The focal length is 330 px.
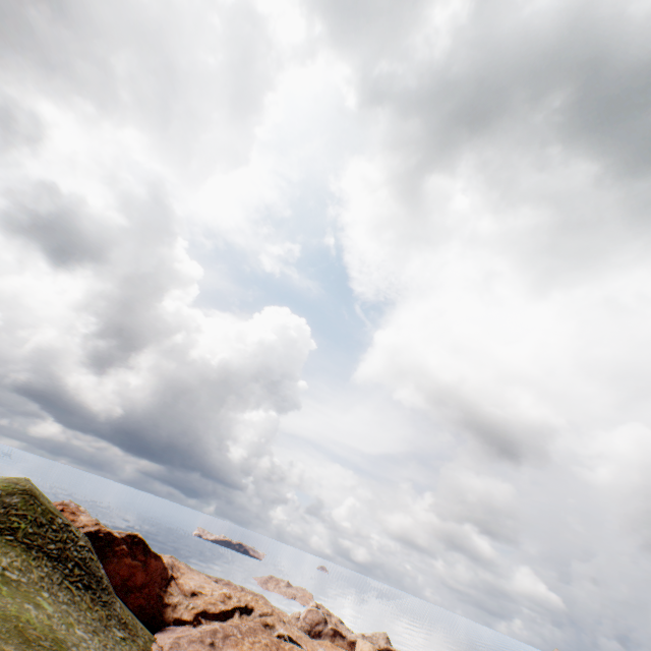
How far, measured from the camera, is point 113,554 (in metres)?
45.7

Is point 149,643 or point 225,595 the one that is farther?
point 225,595

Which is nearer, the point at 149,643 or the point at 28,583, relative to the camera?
the point at 28,583

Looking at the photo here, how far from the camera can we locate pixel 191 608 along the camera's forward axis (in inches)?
2175

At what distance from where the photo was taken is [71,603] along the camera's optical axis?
29766mm

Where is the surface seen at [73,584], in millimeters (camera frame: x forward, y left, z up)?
(31578, 24424, -25114)

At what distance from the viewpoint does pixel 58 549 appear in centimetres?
3319

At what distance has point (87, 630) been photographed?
91.4 ft

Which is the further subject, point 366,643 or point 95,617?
point 366,643

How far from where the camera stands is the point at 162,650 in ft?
114

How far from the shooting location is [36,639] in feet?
67.1

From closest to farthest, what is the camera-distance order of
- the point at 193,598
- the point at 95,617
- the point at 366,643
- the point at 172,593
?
the point at 95,617
the point at 172,593
the point at 193,598
the point at 366,643

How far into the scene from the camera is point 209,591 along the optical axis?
6569 centimetres

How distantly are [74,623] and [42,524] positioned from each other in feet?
37.8

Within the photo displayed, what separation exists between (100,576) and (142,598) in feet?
56.6

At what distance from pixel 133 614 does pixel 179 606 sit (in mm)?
16818

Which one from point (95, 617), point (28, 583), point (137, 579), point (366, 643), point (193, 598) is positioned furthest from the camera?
point (366, 643)

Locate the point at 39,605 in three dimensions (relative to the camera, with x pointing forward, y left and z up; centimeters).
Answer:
(2523, 2220, -2173)

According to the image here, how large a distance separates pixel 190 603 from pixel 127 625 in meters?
26.5

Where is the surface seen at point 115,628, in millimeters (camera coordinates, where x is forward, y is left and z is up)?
(32375, 20892, -30099)

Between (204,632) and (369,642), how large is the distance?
2120 inches

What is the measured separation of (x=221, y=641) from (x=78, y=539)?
77.3ft

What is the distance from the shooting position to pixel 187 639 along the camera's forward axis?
129 feet
